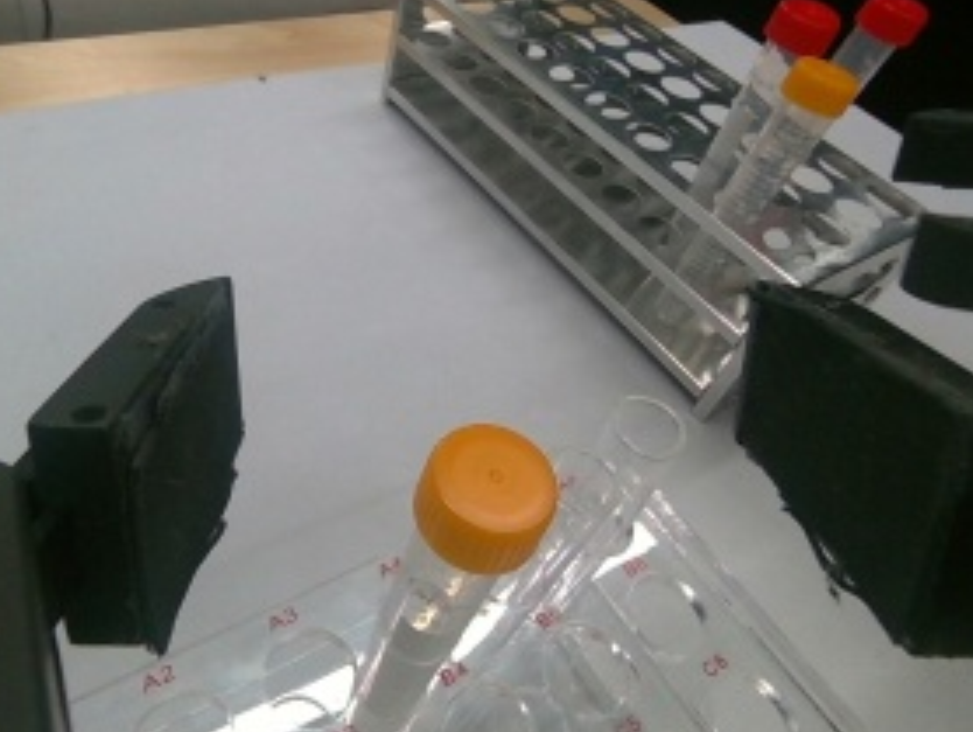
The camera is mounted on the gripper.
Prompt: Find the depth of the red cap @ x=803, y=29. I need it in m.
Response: 0.248 m.

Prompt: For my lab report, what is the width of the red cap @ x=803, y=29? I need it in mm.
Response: 20 mm.

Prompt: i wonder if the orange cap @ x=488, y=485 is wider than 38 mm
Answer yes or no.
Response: No.

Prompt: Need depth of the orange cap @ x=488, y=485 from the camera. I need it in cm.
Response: 11.3 cm.

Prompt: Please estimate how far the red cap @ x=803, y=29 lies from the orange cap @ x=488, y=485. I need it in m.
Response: 0.215 m.

